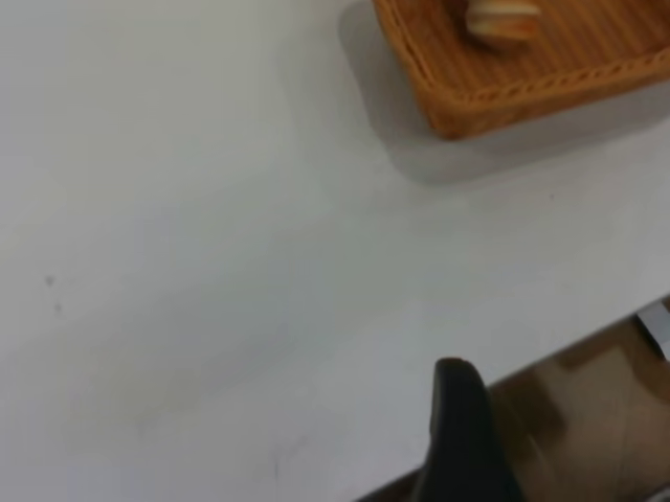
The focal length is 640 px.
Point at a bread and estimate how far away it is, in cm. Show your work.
Location: (504, 23)
Edges: (467, 25), (538, 25)
Span in pixels = 538 - 467 = 71 px
True span ~ 5.6 cm
Distance from the camera = focal length * true span / span in pixels = 640 * 5.6 / 71 = 50.5 cm
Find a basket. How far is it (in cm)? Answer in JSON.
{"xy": [599, 49], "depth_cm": 53.5}
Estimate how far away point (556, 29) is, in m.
0.545
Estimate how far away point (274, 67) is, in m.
0.526
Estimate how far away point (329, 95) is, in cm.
51.1
